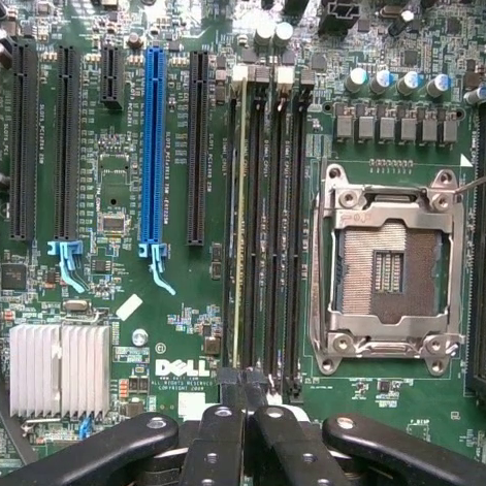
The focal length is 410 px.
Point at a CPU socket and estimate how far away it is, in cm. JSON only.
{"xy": [386, 273], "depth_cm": 20.1}
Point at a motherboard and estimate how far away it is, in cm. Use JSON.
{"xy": [227, 177], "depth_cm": 19.9}
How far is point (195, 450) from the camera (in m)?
0.089
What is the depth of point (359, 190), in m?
0.198
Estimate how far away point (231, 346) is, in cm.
19.8
